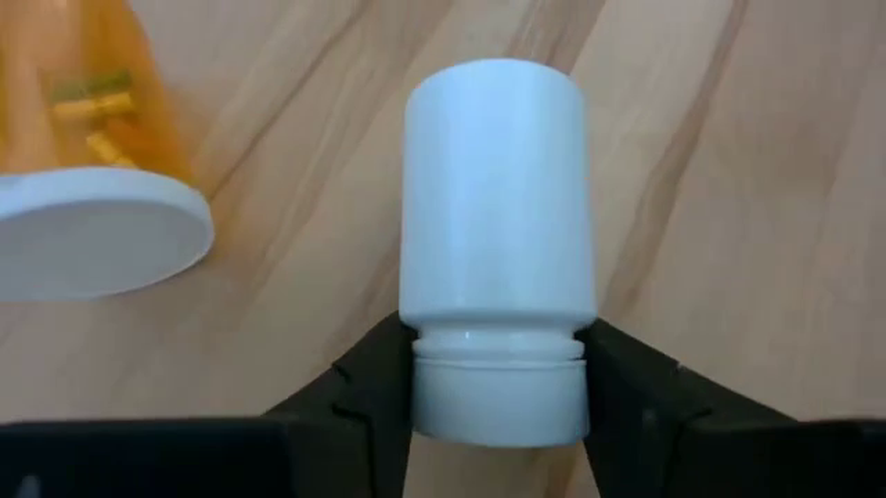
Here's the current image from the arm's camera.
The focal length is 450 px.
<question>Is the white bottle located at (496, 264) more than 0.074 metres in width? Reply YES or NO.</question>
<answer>NO</answer>
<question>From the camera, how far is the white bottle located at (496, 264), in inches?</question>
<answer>It's about 3 inches away.</answer>
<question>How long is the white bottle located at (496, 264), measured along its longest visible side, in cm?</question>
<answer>Estimated 7 centimetres.</answer>
